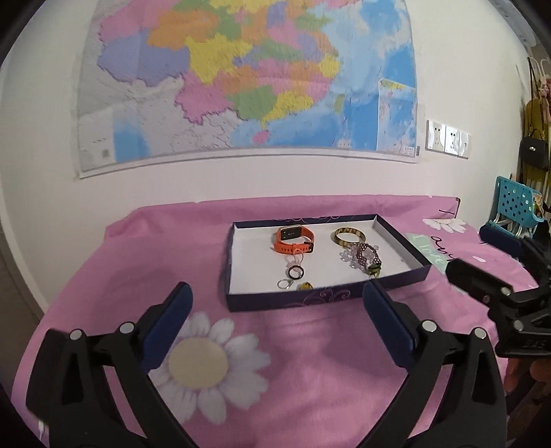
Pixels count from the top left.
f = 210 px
Between the point at <227, 294> and the point at <206, 136>, the lens is nearest to the point at <227, 294>.
The real-world distance between the point at <382, 212> and the point at <206, 136> is approximately 17.9 inches.
The camera sees the point at <399, 236> at a depth of 13.5 inches.
The distance from the point at <399, 236> to the point at <212, 112> is 17.3 inches.
Of the point at <382, 212> and the point at <321, 291>, the one with the larger depth is the point at <382, 212>.
The point at <212, 112> appears at a camera distance of 15.1 inches.
The z-distance from the camera to the point at <386, 126> is 17.0 inches.
